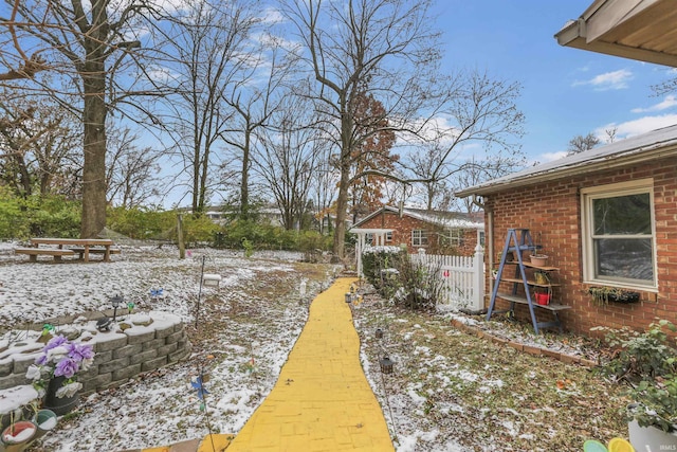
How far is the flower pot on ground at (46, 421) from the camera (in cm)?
225.6
